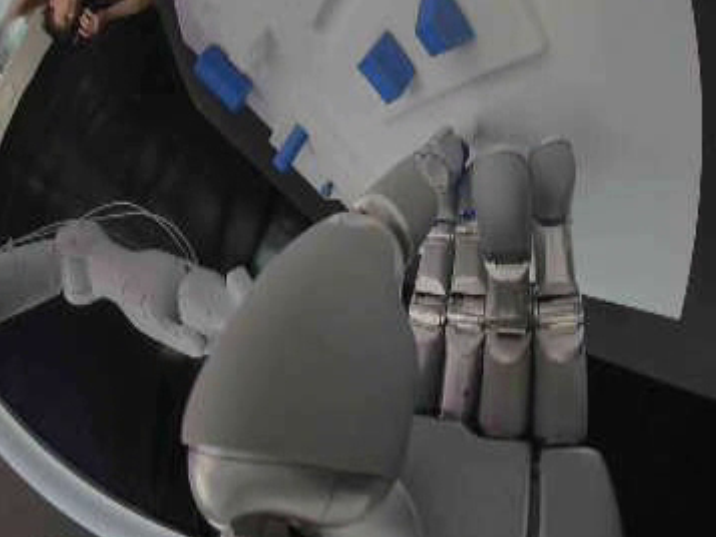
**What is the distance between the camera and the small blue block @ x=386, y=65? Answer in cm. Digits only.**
10.6

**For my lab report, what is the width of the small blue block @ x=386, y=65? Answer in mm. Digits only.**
19

